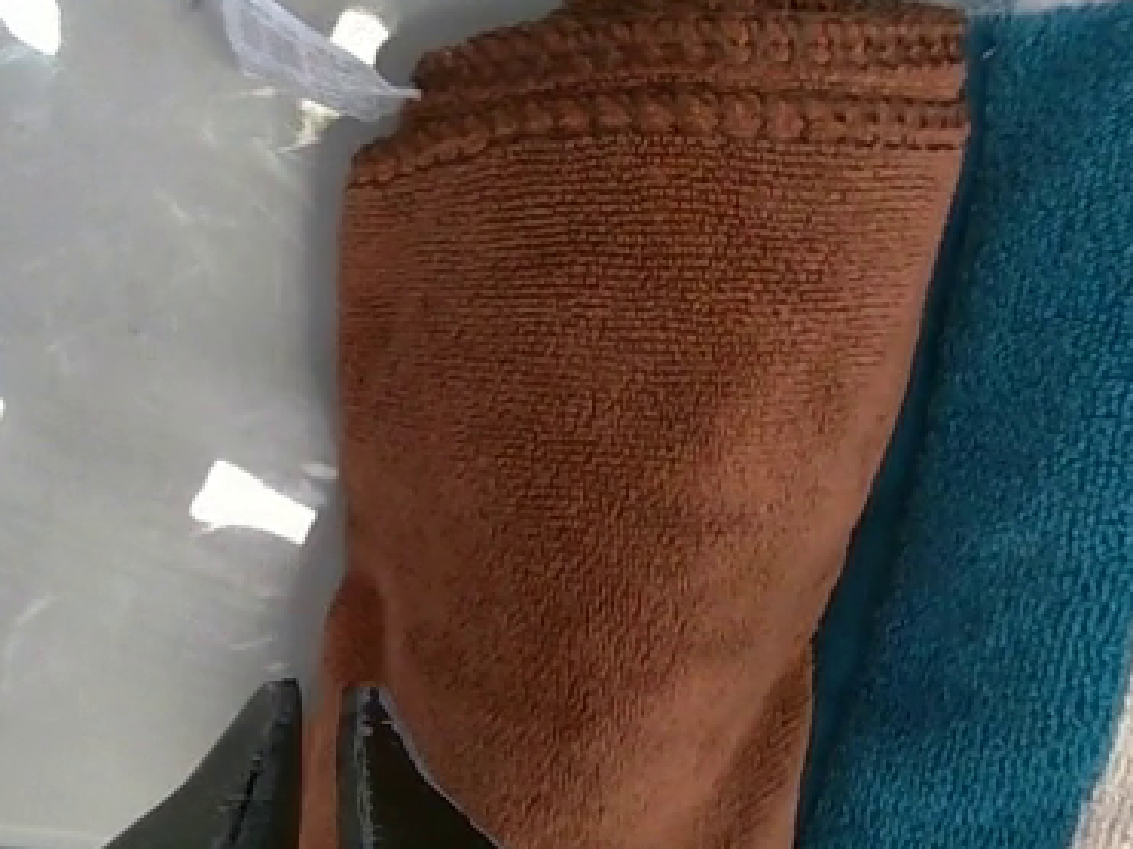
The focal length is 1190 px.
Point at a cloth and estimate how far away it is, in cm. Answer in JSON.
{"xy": [1082, 743], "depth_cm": 16.3}
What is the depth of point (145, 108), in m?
0.178
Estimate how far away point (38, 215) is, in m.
0.182
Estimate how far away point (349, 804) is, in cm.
10.4
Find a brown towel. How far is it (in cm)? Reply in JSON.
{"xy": [648, 224], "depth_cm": 13.8}
